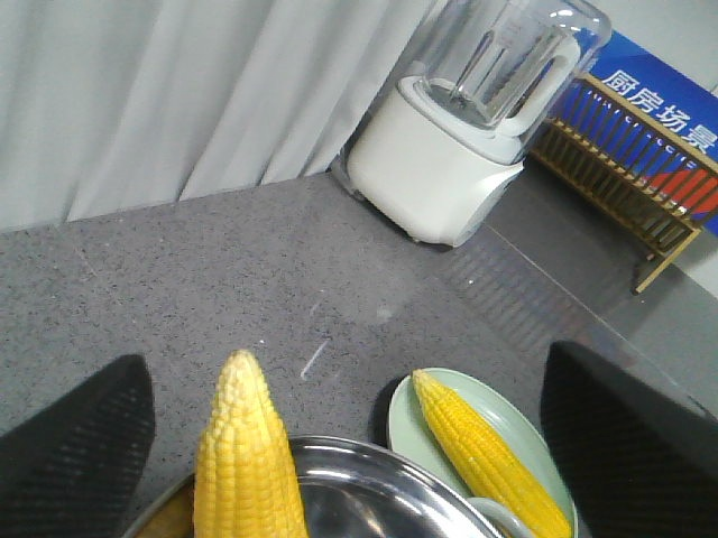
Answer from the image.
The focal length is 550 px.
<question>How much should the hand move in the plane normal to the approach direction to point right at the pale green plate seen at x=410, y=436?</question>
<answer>Right: 6.2 centimeters, down: 26.9 centimeters</answer>
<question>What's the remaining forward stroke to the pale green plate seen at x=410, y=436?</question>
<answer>29.7 centimeters</answer>
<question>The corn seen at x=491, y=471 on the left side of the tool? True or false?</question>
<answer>False</answer>
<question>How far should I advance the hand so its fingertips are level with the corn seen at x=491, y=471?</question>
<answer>26.2 centimeters</answer>
